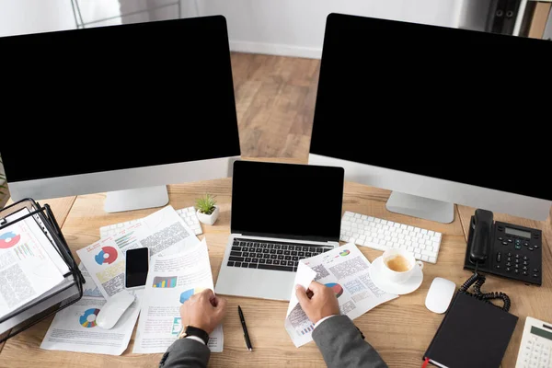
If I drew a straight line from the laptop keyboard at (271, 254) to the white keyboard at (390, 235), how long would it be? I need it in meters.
about 0.32 metres
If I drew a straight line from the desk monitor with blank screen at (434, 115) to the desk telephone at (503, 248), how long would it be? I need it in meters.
about 0.39 metres
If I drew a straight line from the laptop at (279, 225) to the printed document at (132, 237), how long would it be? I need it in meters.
about 0.39 metres
